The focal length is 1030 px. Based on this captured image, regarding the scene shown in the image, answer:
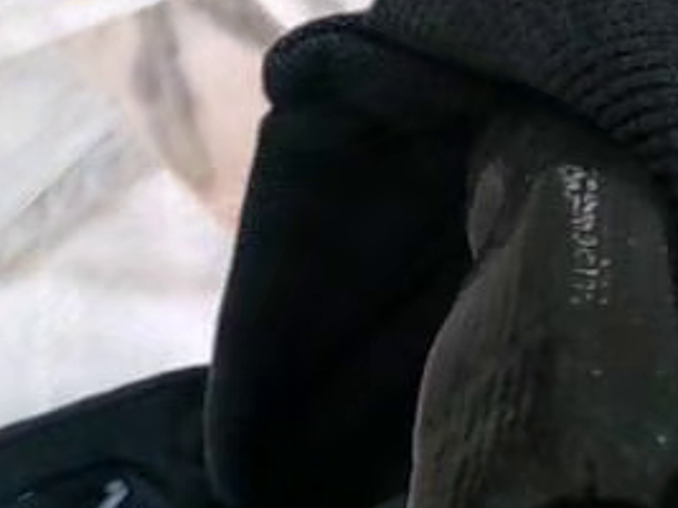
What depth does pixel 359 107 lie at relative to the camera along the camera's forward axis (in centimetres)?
10.9

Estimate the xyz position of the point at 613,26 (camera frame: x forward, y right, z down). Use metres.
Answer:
(0.070, 0.020, -0.016)

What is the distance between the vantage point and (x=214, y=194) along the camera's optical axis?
1.03 m

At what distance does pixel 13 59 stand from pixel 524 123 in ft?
3.35

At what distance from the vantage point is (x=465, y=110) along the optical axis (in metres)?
0.10

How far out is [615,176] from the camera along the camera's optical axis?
68mm

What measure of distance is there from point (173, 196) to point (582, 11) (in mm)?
961

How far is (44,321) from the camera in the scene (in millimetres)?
919

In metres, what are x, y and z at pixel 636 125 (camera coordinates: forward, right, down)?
(0.071, 0.021, -0.009)

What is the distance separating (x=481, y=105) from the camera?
88 mm

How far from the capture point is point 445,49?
0.08 m

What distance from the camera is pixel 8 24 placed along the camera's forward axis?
1.05 m

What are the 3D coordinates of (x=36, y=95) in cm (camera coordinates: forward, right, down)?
(101.7, -28.7, -15.4)

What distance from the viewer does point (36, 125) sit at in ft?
3.28

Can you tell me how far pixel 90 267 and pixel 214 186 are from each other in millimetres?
148
